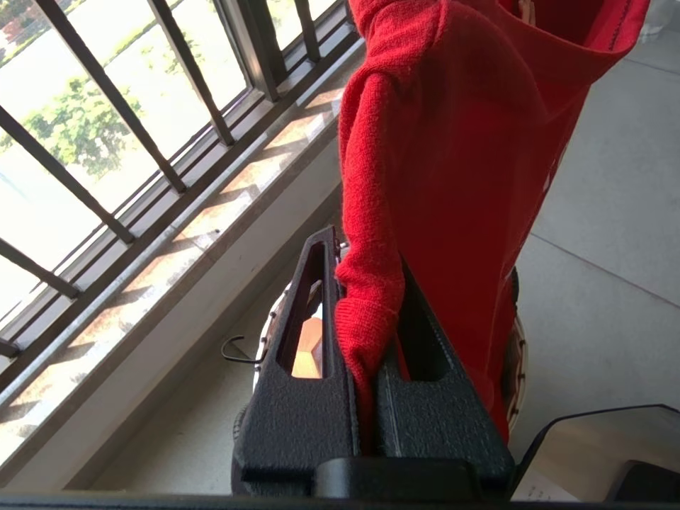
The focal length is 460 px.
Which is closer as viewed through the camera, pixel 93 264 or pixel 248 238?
pixel 93 264

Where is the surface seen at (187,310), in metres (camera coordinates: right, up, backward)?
(-0.299, -0.109, -0.880)

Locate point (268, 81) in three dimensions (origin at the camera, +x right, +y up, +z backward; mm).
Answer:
(-136, 330, -873)

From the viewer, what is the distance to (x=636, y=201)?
3.525 ft

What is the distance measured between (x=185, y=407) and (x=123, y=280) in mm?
340

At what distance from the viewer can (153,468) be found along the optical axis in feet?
3.02

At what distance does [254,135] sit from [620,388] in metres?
0.84

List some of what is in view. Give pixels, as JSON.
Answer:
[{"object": "red garment", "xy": [464, 156]}, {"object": "window railing", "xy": [88, 142]}]

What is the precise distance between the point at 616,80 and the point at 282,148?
3.052ft

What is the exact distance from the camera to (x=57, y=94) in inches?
23.98

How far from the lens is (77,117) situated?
652mm

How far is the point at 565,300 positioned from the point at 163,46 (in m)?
0.90

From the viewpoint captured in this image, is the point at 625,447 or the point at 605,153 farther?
the point at 605,153

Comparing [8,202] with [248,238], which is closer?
[8,202]

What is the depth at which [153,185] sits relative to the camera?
83.5cm

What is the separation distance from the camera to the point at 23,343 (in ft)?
2.33

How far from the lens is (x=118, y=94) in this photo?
2.067ft

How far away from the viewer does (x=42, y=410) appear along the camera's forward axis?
71.4 centimetres
